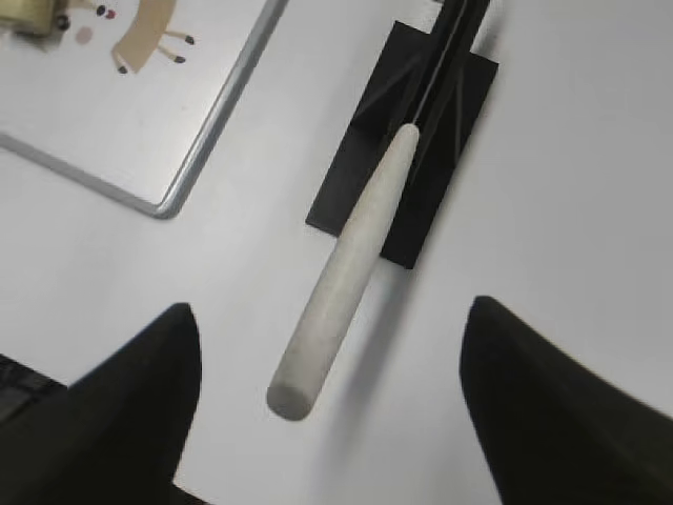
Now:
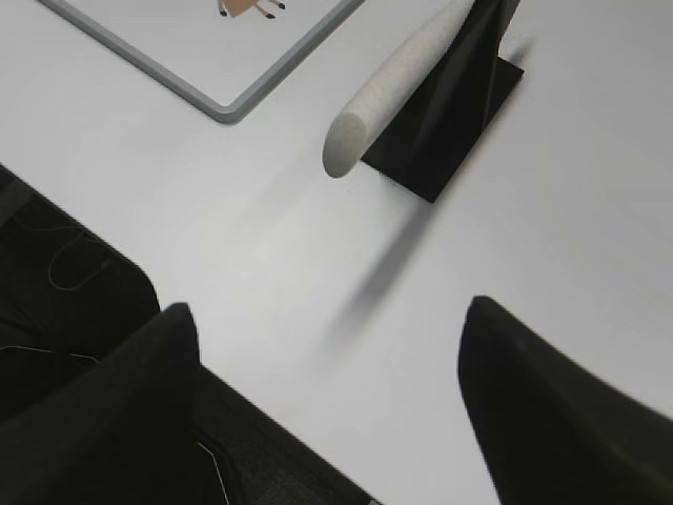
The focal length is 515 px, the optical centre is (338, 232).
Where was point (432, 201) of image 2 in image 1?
[411, 266]
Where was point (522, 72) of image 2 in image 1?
[496, 65]
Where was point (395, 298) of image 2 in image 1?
[386, 390]
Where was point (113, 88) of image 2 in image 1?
[25, 204]
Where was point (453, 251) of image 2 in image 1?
[440, 323]
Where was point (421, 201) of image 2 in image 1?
[399, 269]
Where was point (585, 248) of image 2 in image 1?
[582, 288]
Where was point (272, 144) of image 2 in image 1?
[222, 234]
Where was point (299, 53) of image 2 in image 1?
[225, 104]
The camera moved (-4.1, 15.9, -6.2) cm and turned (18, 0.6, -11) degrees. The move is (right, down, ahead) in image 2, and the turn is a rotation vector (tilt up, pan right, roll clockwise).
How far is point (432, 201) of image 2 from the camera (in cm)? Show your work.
Same point in image 1: (411, 266)
Lens distortion: small
Without the rotation = (411, 266) rotated by (-18, -0.6, 11) degrees = (386, 451)
Disparity in y = 451 - 201 = 250 px
Pixels from centre = 451 - 232 = 219 px
Depth = (focal length * move down - pixels from centre * move ahead) / disparity = (515 * 15.9 - 219 * (-6.2)) / 250 = (8188.5 - (-1357.8)) / 250 = 9546.3 / 250 = 38.2 cm
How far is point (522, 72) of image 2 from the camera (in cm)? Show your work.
Same point in image 1: (496, 65)
Lens distortion: small
Without the rotation = (496, 65) rotated by (-18, -0.6, 11) degrees = (496, 262)
Disparity in y = 262 - 72 = 190 px
Pixels from centre = 262 - 232 = 30 px
Depth = (focal length * move down - pixels from centre * move ahead) / disparity = (515 * 15.9 - 30 * (-6.2)) / 190 = (8188.5 - (-186)) / 190 = 8374.5 / 190 = 44.1 cm
